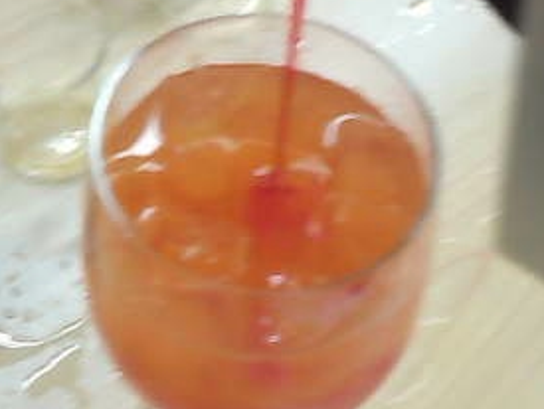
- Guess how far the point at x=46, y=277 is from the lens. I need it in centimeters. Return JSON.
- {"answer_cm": 36.8}
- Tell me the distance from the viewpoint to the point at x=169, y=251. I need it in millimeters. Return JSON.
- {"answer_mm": 173}
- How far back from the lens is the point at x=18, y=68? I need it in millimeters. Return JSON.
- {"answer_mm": 426}
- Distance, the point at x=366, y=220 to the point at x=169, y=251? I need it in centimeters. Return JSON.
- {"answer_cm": 3.9}
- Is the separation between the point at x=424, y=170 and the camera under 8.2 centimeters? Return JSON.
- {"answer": false}
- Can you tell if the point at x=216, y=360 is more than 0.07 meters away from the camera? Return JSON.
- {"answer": true}
